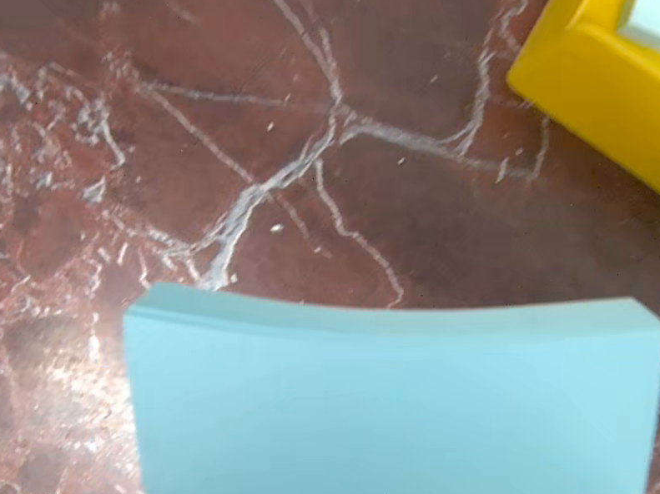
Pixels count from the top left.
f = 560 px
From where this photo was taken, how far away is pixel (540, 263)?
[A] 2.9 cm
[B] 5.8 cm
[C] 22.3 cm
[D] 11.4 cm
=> [C]
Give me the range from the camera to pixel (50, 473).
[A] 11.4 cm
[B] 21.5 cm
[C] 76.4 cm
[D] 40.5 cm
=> [B]
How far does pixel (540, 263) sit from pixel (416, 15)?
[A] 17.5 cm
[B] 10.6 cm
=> [B]
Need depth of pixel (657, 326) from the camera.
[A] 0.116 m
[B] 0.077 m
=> [B]
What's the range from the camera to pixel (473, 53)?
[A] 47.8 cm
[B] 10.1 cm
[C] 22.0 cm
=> [C]
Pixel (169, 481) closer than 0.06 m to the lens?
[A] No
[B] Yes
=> [A]
